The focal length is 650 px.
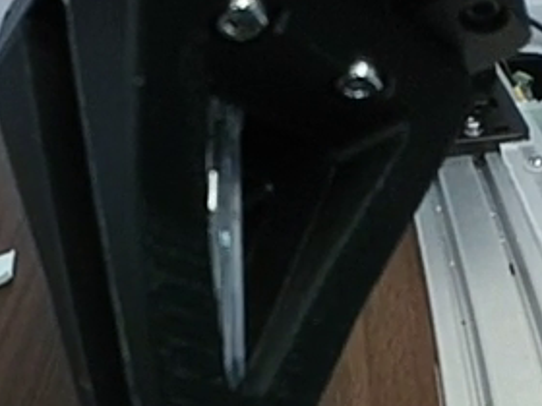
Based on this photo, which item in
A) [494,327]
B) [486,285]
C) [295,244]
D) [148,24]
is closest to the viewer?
[148,24]

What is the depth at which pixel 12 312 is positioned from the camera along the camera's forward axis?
1.115 ft

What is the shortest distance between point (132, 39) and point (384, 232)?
0.04 m

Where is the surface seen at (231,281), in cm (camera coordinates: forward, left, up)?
(8.6, 0.5, -1.0)

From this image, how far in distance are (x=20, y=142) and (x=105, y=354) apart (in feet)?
0.12

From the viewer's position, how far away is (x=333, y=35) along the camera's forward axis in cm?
8.9

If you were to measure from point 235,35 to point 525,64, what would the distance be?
1.410 feet

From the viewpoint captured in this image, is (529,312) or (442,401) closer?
(442,401)

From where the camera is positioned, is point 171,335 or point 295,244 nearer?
point 171,335

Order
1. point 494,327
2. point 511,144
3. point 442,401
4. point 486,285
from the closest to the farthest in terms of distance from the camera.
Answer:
point 442,401, point 494,327, point 486,285, point 511,144

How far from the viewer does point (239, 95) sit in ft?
0.30

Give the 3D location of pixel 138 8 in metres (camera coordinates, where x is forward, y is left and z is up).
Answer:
(0.073, 0.015, 0.023)

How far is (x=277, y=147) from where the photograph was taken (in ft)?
0.35

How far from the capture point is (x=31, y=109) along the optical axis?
0.310ft

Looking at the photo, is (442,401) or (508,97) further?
(508,97)

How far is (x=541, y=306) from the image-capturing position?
0.868 feet

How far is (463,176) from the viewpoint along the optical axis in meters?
0.36

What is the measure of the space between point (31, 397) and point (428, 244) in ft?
0.67

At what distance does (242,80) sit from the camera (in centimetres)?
9.1

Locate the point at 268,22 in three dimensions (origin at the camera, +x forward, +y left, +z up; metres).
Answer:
(0.084, 0.000, 0.024)

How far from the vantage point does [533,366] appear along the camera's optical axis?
23.9cm

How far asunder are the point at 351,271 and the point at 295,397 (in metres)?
0.02

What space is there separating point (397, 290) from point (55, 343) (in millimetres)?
170
